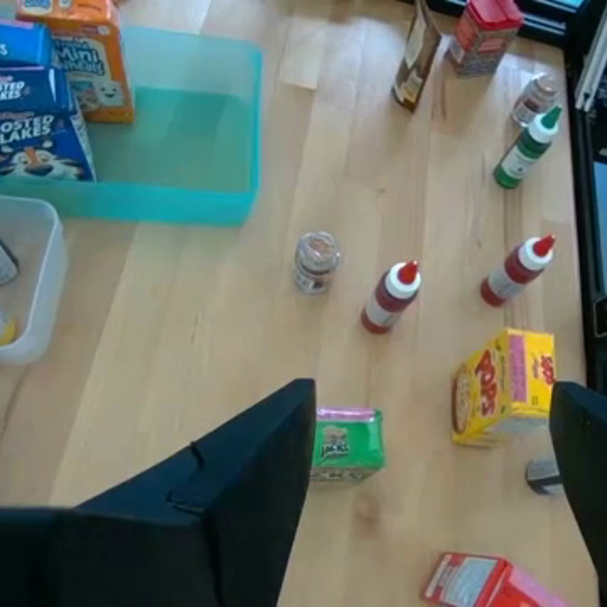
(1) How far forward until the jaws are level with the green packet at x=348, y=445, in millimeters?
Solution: 213 mm.
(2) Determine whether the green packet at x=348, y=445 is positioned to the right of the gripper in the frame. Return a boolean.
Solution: False
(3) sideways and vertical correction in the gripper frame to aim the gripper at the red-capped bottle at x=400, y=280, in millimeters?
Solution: Right by 4 mm and down by 77 mm.
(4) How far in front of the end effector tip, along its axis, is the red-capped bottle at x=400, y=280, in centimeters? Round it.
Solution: 34 cm.
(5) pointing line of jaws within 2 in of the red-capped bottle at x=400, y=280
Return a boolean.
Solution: False
